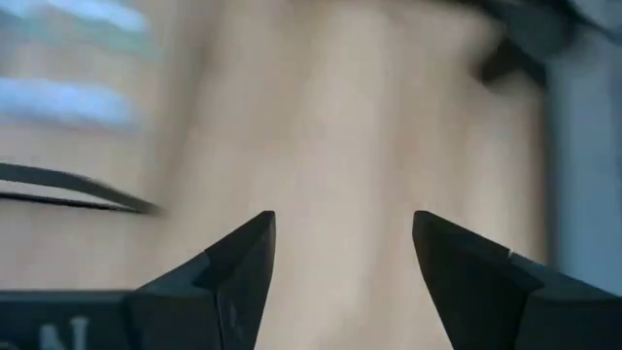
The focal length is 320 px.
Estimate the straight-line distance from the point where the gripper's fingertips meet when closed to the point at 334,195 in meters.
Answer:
0.305

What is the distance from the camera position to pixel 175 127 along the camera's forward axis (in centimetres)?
36.6

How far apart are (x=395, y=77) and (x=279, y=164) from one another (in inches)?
8.77

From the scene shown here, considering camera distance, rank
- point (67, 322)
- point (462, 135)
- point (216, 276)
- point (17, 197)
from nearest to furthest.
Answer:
point (67, 322)
point (216, 276)
point (17, 197)
point (462, 135)

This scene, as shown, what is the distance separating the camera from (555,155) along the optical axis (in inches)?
18.09

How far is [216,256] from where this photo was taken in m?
0.071

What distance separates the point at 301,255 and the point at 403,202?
15.4cm

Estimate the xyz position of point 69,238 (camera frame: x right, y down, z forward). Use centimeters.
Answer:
(-28.9, 7.7, 36.4)

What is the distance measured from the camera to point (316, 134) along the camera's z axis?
432 millimetres

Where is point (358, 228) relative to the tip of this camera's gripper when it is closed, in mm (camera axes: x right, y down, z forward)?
(48, 54, 296)

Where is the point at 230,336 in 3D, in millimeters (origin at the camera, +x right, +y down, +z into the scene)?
(-19, 37, 70)

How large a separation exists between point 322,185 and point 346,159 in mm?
50

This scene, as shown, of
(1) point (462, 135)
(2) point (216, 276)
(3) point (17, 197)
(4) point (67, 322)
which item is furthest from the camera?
(1) point (462, 135)

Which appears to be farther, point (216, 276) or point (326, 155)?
point (326, 155)

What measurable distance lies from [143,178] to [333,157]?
0.771 ft

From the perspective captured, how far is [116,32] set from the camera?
38.8 centimetres

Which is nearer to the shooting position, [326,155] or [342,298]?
[342,298]

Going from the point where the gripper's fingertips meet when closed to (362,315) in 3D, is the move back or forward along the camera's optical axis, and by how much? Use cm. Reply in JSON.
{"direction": "forward", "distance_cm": 27.0}

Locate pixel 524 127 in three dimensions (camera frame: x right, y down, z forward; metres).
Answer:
(0.325, -0.070, 0.473)

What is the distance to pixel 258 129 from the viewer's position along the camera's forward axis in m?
0.424

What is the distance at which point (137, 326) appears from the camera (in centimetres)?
3.8

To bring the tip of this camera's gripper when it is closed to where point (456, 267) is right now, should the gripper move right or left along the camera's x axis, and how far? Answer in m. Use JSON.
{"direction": "right", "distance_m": 0.025}

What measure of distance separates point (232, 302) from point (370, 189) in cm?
36.4

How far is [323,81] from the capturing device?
45.4cm

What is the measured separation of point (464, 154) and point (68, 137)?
0.509 m

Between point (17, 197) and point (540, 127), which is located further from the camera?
point (540, 127)

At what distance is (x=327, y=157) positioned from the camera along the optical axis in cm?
42.6
